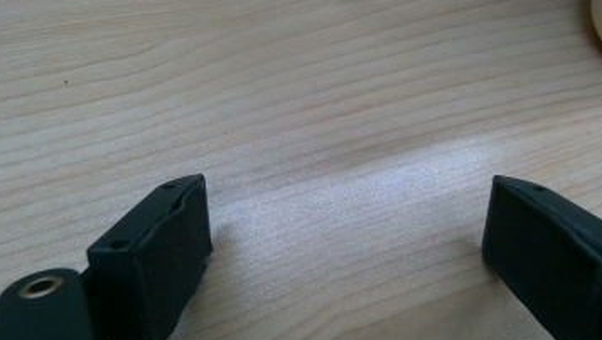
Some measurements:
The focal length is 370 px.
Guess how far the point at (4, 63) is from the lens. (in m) From the viewpoint of this photo, the point at (4, 63) is 0.140 meters away.
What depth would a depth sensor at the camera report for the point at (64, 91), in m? The point at (64, 91) appears at a camera distance of 0.133 meters.
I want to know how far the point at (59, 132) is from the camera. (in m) The range from the camera to the point at (59, 132) is 0.124 meters.
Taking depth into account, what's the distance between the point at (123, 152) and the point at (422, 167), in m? The point at (422, 167) lies at a distance from the point at (123, 152) of about 0.096 meters.
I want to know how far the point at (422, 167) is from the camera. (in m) The photo places the point at (422, 167) at a depth of 0.115 meters.
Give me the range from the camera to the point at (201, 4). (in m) Measured from the camera, the point at (201, 4) is 0.156 meters away.
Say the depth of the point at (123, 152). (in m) The estimated depth of the point at (123, 152) from the camera is 0.120 meters.
